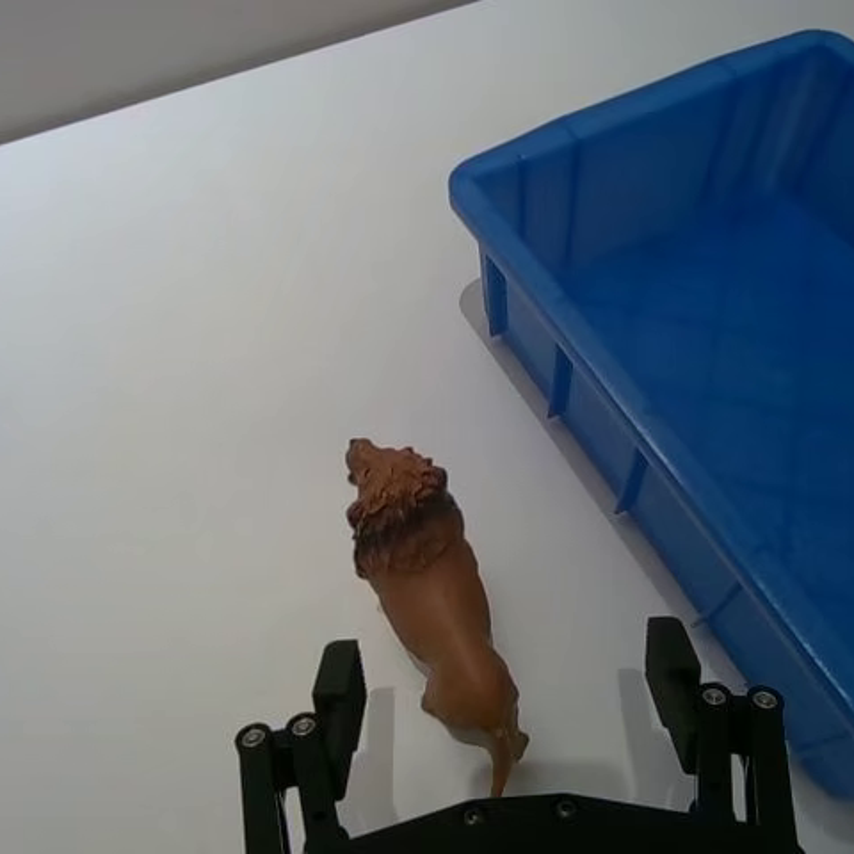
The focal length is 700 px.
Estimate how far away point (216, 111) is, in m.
0.365
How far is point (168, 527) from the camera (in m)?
0.250
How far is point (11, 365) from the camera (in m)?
0.285
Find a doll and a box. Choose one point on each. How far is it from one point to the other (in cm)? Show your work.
Doll: pixel (429, 607), depth ≈ 18.5 cm
Box: pixel (764, 394), depth ≈ 27.0 cm
Offset in the image plane ≈ 13.6 cm
Depth offset = 27.0 - 18.5 = 8.5 cm
Total distance = sqrt(offset in the image plane^2 + depth offset^2) = sqrt(13.6^2 + 8.5^2) = 16.0 cm
